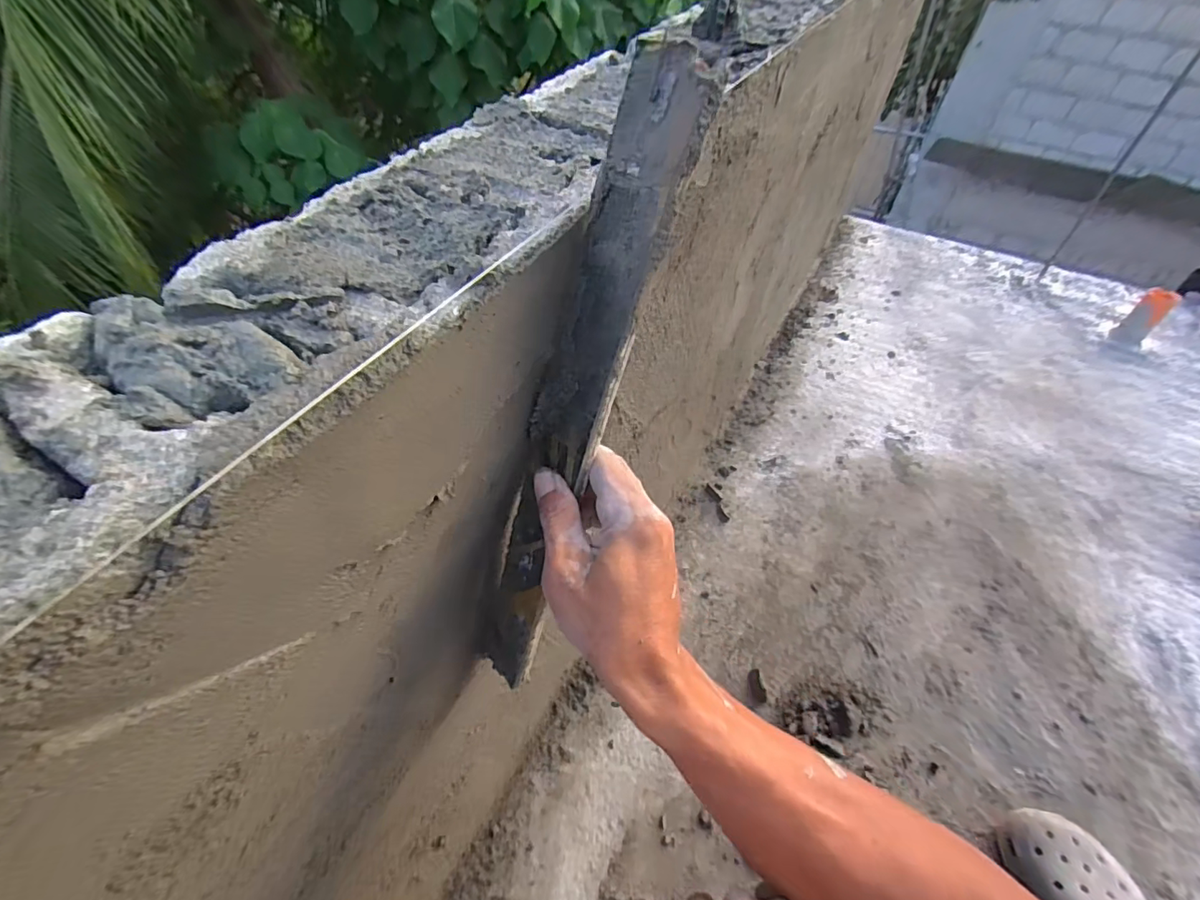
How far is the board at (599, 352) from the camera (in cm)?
30.3
